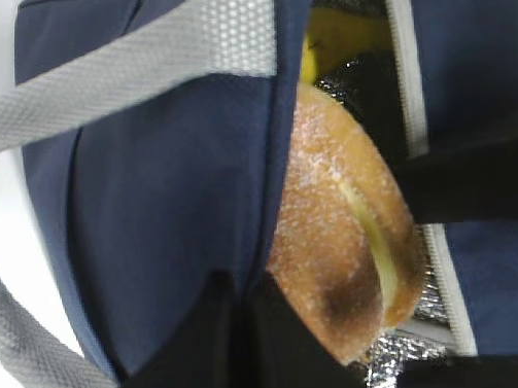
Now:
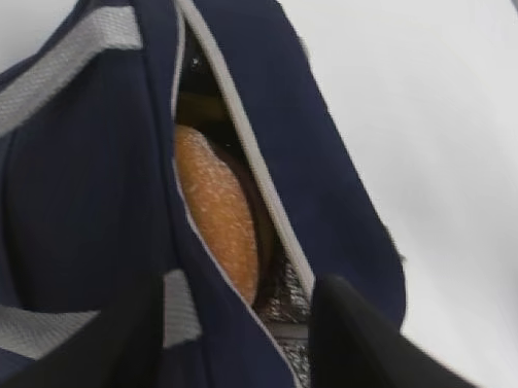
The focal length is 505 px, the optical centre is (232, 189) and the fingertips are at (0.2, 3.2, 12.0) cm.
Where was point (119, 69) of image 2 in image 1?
[229, 108]
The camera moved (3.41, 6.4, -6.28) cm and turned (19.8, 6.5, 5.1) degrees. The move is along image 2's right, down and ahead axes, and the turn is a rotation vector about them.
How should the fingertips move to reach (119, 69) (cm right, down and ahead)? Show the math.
Same point in image 1: (229, 108)
Lens distortion: small
Without the rotation = (229, 108) rotated by (-19.8, -6.5, -5.1) degrees = (171, 288)
Disparity in y = 288 − 69 = 219 px
Pixels from centre = 288 − 189 = 99 px
Depth = (focal length × move down − pixels from centre × move ahead) ÷ disparity = (505 × 6.4 − 99 × (-6.28)) ÷ 219 = (3232 − (-621.72)) ÷ 219 = 3853.72 ÷ 219 = 17.6 cm
Right of the camera = (x − centre x) × depth ÷ focal length = (119 − 232) × 17.6 ÷ 505 = -3.9 cm
Down from the camera = (y − centre y) × depth ÷ focal length = (69 − 189) × 17.6 ÷ 505 = -4.2 cm
Offset = (right, down, depth) − fingertips = (-3.9, -4.2, 17.6) − (0.2, 3.2, 12.0) = (-4.1, -7.4, 5.6) cm
Between the fingers? no
